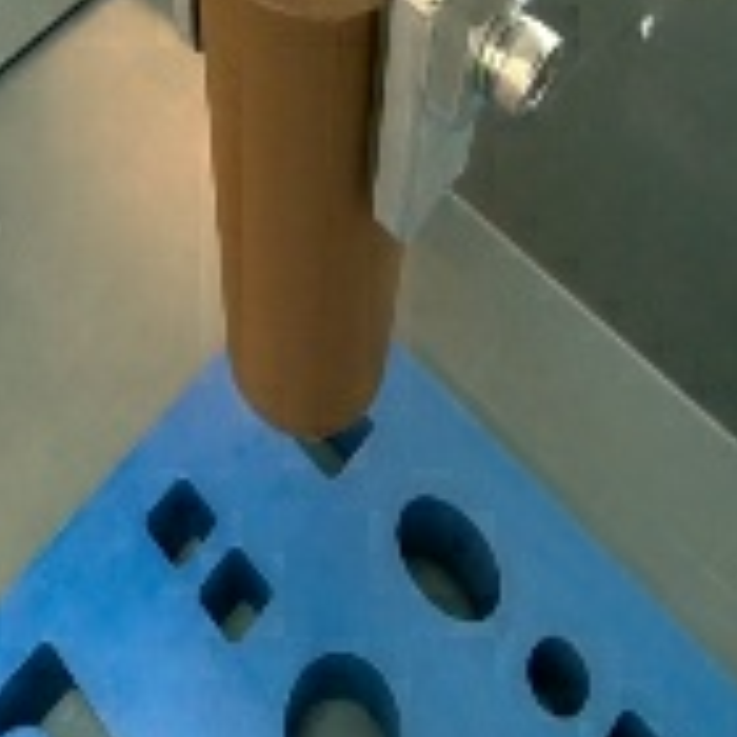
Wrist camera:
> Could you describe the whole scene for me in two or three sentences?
A brown cylindrical object hangs down from the top of the view, next to a silvery metal part with a shiny screw. Below it is a blue board with round, oval and square-looking openings. Pale surfaces border the board on both sides, and there is a dark grey area at the upper right.
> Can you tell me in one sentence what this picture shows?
A brown cylinder with a rounded-looking lower end is seen above a blue board with holes of various shapes cut into it.
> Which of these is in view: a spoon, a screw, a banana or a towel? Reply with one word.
Screw
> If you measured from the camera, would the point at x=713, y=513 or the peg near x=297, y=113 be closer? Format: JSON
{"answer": "peg near x=297, y=113"}
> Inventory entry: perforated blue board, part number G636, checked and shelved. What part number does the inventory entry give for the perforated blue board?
The part number given is G636.
